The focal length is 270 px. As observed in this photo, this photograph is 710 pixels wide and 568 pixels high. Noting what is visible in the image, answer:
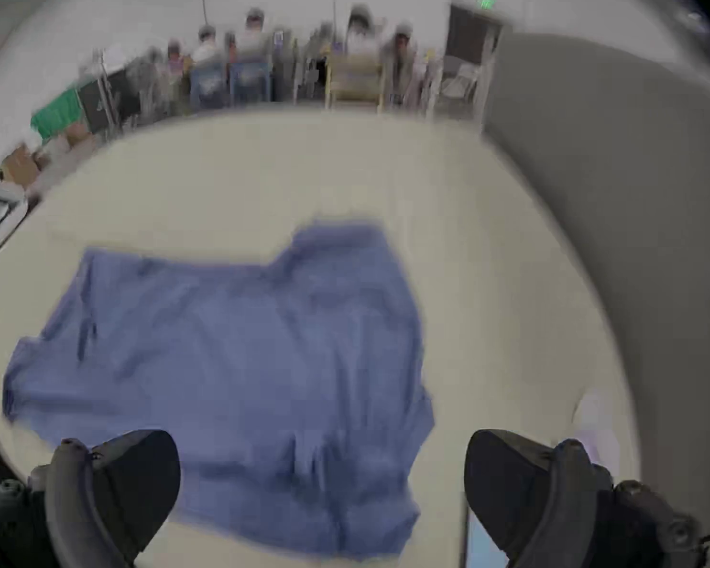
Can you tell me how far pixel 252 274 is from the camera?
1.288 feet

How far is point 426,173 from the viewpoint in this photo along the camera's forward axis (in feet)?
2.165

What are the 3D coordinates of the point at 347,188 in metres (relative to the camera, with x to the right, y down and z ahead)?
(-0.013, -0.209, 0.578)

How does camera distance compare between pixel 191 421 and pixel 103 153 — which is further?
pixel 103 153

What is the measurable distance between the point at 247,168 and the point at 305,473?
690 mm

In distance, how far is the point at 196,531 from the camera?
170 millimetres

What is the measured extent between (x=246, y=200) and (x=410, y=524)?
0.613 m

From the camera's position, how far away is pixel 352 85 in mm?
2227

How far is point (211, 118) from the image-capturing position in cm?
110.1

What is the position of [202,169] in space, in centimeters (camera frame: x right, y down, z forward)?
(-41.9, -33.7, 65.1)

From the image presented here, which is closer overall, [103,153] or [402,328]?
[402,328]

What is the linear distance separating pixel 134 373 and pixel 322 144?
764mm

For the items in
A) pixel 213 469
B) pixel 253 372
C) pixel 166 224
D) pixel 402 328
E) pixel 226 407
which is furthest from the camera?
pixel 166 224

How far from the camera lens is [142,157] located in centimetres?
80.1

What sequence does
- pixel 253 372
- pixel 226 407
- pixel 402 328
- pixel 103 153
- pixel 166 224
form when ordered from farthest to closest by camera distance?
pixel 103 153, pixel 166 224, pixel 402 328, pixel 253 372, pixel 226 407

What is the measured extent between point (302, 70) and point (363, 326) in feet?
12.655

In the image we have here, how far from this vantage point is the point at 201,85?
7.814 ft

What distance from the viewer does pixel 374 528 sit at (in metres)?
0.195

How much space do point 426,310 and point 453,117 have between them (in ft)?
13.282

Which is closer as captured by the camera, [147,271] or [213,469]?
[213,469]

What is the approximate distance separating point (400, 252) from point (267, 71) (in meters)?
3.004

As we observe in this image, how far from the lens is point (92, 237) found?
0.454 meters

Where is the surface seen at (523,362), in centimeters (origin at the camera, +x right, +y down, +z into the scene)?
(24.4, 10.4, 33.4)
